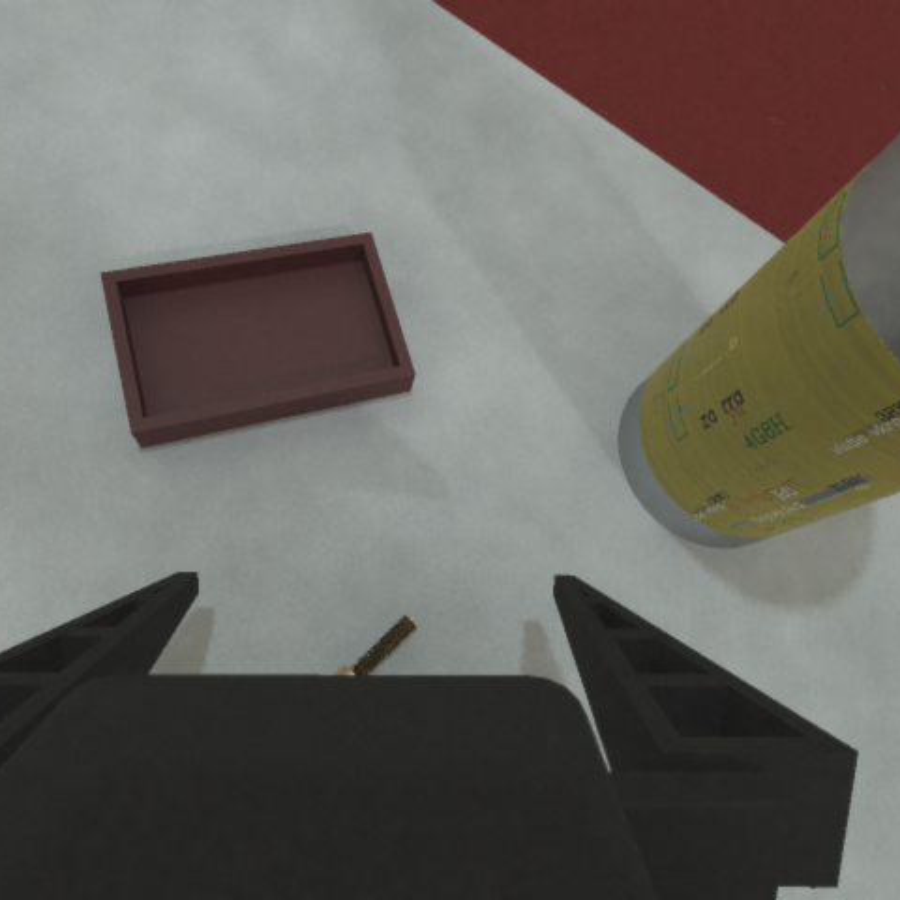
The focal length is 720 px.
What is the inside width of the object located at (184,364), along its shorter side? 4 centimetres
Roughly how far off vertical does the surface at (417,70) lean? 90°
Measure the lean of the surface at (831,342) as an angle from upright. 0°
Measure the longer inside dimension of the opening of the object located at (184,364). 7 centimetres
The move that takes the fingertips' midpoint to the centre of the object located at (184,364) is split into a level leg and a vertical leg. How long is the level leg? 8 centimetres
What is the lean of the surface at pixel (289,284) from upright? 90°
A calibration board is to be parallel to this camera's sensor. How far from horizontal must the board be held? 21°
